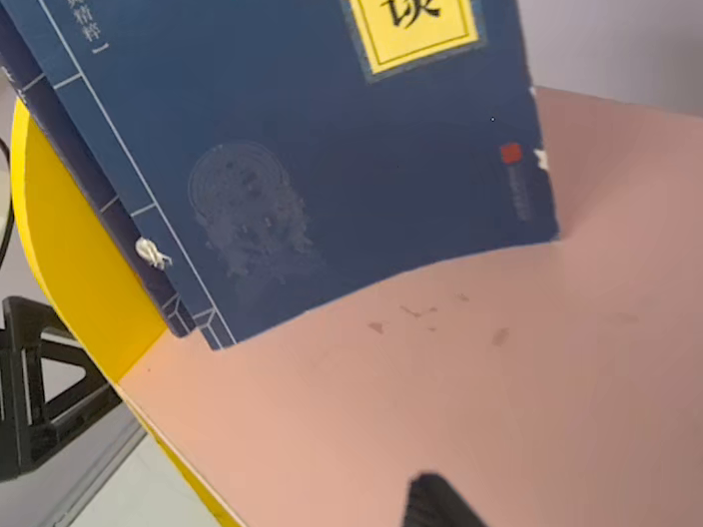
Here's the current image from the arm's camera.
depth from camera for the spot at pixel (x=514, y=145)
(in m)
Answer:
The spot at pixel (x=514, y=145) sits about 0.23 m away.
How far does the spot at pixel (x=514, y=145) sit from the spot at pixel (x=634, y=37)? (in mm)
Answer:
Around 305 mm, point to point.
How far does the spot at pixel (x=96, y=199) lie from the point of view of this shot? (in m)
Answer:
0.21 m, roughly.
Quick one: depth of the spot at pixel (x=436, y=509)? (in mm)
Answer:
96 mm.
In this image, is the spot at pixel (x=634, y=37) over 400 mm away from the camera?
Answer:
yes
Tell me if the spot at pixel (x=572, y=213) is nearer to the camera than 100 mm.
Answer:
no
